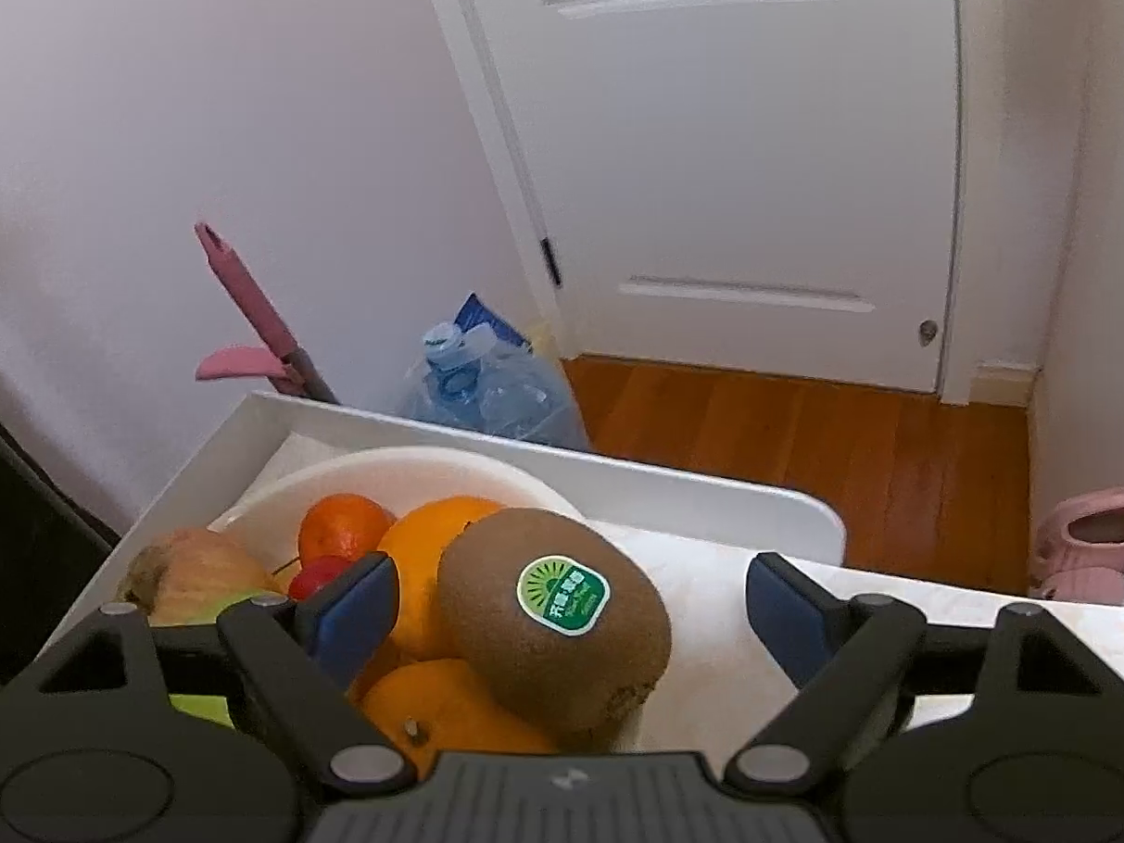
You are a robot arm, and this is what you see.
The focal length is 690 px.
Input: Is it false that the pink slipper @ (x=1096, y=535) is closer to the camera than the brown kiwi @ (x=549, y=628)?
Output: Yes.
Input: If depth is the z coordinate along the optical axis, pointing away from the lens, is the depth of the brown kiwi @ (x=549, y=628) lower than that of the pink slipper @ (x=1096, y=535)?
Output: Yes.
Input: With x increasing to the right across the image, is the x-coordinate of the brown kiwi @ (x=549, y=628) less than that of the pink slipper @ (x=1096, y=535)?
Output: Yes.
